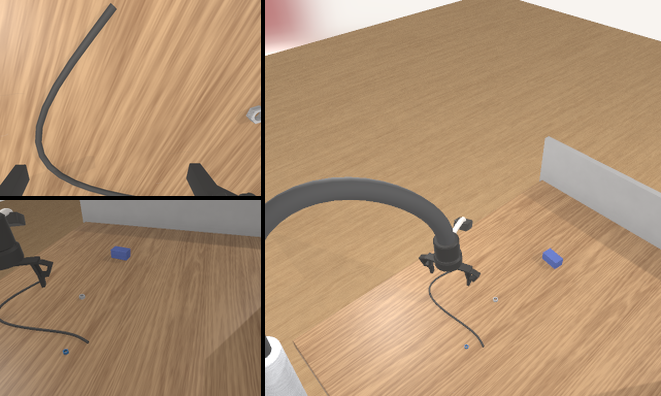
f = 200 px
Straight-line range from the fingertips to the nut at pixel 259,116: 0.14 meters.
